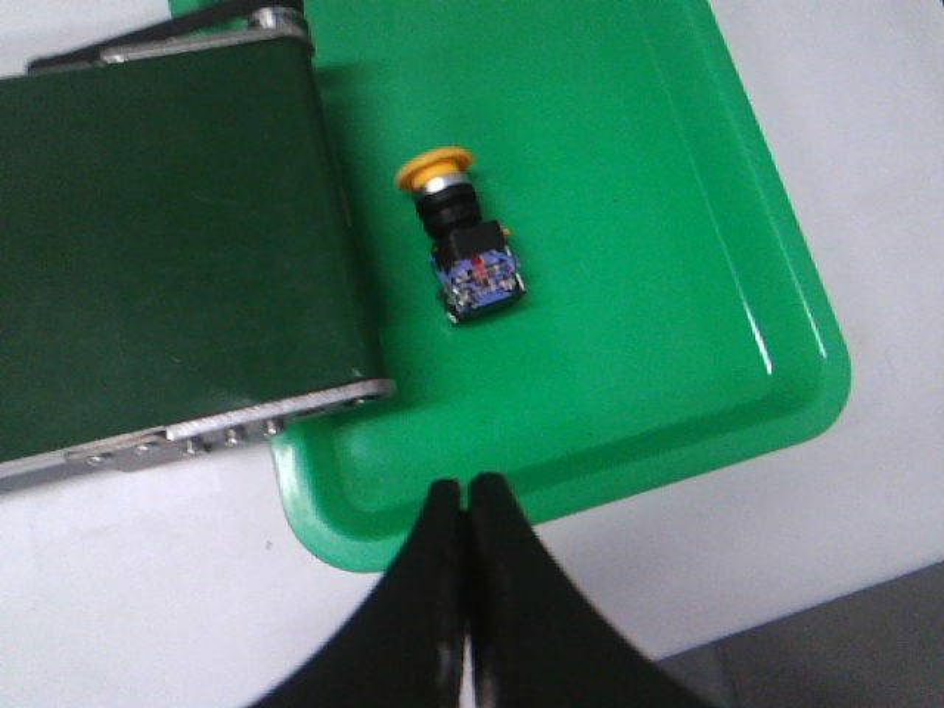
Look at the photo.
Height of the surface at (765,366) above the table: 0.0 centimetres
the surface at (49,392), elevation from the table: 7.0 centimetres
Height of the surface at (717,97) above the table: 2.9 centimetres
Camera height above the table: 33.2 centimetres
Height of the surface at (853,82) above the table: 0.0 centimetres
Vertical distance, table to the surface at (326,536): 2.7 centimetres
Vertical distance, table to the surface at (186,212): 7.0 centimetres
